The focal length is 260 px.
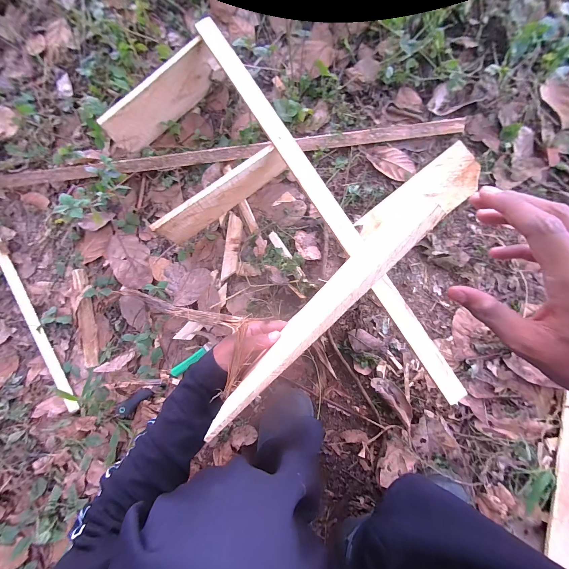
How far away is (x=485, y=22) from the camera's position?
558 mm

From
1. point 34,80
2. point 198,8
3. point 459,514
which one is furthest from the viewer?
point 34,80

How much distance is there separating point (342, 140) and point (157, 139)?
45.9cm

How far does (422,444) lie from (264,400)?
32.7 cm

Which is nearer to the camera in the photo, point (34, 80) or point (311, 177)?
point (311, 177)

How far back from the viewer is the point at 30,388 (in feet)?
1.931

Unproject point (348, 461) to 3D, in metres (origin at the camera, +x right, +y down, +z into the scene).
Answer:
(0.131, 0.364, 0.532)

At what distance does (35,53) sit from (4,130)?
0.756 feet

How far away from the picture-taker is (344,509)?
1.698ft

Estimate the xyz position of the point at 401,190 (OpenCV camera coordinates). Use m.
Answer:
(0.255, -0.205, 0.568)

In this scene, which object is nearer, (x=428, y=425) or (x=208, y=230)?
(x=428, y=425)

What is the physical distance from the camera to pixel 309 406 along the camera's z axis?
0.530 m

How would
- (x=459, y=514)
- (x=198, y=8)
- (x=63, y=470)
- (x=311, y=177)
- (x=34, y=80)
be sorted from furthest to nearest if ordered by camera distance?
(x=34, y=80)
(x=198, y=8)
(x=63, y=470)
(x=311, y=177)
(x=459, y=514)

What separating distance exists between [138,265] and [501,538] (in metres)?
0.757

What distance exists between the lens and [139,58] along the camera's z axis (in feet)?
2.104

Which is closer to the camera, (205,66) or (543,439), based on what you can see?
(543,439)

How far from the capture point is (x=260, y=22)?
25.89 inches

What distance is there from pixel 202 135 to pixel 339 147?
33.3 centimetres

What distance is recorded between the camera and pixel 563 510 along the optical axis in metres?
0.459

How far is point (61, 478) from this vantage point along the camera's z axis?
1.824 feet

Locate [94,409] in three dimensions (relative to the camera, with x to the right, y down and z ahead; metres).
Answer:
(-0.416, 0.273, 0.567)

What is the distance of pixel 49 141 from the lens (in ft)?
2.267

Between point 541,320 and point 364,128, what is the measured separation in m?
0.560
